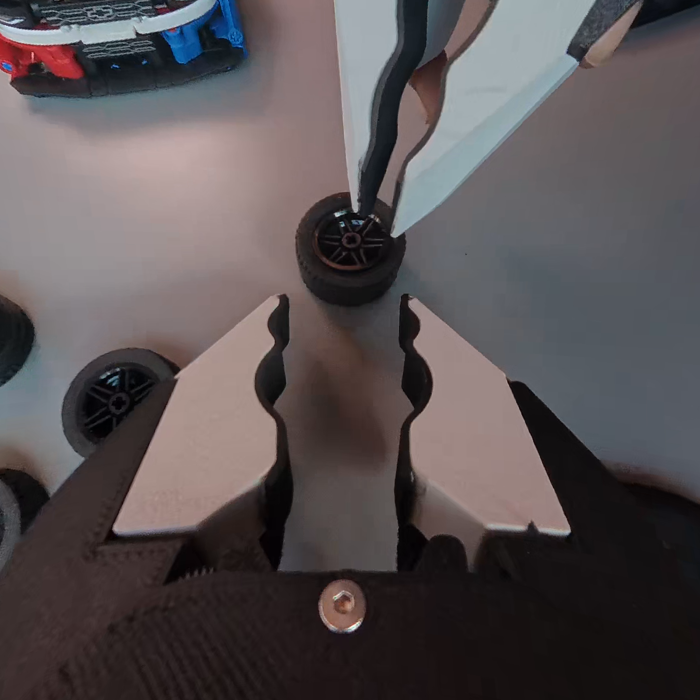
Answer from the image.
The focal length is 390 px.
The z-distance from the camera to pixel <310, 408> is 6.2 inches.
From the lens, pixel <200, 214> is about 7.1 inches away.
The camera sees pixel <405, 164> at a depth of 4.3 inches.
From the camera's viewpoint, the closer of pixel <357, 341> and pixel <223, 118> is pixel <357, 341>.
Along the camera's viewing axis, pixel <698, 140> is 7.7 inches out.
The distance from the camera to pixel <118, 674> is 1.8 inches.
